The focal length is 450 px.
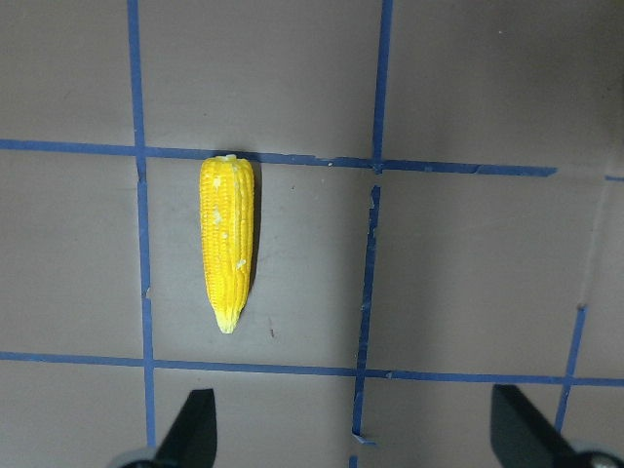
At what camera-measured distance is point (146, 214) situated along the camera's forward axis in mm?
436

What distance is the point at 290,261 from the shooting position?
1.500 feet

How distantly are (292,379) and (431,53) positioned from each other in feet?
1.185

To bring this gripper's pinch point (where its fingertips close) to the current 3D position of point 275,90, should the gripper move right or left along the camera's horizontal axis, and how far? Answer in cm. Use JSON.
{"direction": "left", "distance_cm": 4.8}

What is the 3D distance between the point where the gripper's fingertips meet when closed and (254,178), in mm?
299

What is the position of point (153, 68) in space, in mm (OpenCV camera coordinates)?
(-142, -144, 393)

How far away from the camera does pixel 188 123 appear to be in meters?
0.410

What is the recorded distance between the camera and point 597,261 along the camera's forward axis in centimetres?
46.7

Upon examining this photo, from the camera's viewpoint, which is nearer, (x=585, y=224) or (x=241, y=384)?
(x=585, y=224)

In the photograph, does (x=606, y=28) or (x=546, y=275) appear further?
(x=546, y=275)

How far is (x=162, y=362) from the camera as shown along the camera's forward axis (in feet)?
1.600

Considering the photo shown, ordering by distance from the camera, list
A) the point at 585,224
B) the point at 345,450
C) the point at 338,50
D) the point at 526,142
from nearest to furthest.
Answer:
1. the point at 338,50
2. the point at 526,142
3. the point at 585,224
4. the point at 345,450

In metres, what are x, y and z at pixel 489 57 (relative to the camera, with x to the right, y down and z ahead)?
(0.154, -0.156, 0.400)

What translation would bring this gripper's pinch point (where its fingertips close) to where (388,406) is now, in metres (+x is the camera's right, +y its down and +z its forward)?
(0.071, 0.140, 0.356)

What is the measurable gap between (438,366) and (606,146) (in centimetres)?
28.0

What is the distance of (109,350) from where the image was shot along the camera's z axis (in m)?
0.480

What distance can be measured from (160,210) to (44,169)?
0.359ft

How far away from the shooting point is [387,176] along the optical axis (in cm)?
43.2

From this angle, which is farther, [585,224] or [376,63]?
[585,224]

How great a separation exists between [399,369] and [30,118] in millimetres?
441

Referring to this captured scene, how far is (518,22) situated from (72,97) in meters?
0.396

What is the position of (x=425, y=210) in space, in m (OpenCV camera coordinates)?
(0.107, -0.023, 0.443)

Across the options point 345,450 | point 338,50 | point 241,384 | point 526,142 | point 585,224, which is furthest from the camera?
point 345,450

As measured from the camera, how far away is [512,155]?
42.8 centimetres

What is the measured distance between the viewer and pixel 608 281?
474 millimetres

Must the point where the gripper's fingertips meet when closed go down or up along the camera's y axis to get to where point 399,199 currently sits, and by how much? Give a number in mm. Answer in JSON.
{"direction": "up", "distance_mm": 91}

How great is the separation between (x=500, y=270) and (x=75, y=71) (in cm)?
44.5
